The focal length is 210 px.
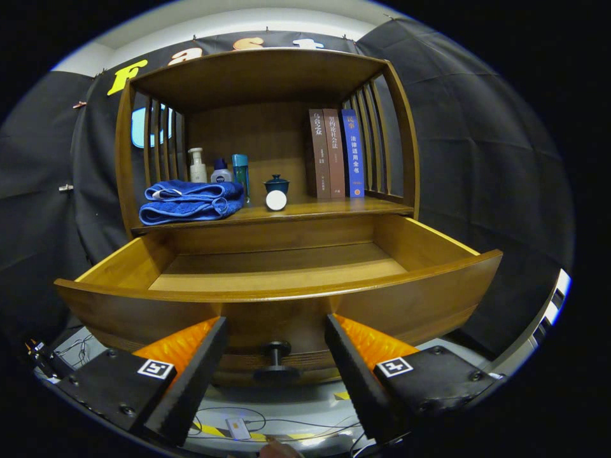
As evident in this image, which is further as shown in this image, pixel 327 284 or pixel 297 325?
pixel 327 284

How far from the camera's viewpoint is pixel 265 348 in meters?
0.13

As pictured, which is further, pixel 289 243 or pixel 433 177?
pixel 433 177

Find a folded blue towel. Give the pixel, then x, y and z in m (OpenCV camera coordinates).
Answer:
(188, 200), at (-0.195, -0.058, 0.310)

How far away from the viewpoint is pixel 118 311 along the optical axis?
111 mm

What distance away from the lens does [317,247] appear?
47.0 centimetres

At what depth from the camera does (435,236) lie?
0.894 feet

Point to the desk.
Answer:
(309,208)

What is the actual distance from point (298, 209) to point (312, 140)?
231 mm

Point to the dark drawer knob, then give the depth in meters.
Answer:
(275,351), 0.129 meters

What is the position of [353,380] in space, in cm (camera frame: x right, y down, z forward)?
(2.6, 7.9, 7.0)

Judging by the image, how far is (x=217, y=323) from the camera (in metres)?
0.11

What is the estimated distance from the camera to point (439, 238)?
0.26 m

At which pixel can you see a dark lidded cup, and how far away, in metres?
[276, 184], 0.523 metres

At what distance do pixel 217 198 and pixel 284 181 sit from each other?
26.1cm

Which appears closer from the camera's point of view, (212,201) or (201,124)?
(212,201)

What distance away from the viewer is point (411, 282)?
0.452 ft

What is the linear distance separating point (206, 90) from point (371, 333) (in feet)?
2.07

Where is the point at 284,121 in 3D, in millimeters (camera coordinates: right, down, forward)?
(-55, -402, 589)

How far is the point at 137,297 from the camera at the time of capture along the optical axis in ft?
0.36

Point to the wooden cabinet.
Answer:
(271, 127)

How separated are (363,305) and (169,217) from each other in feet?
1.09
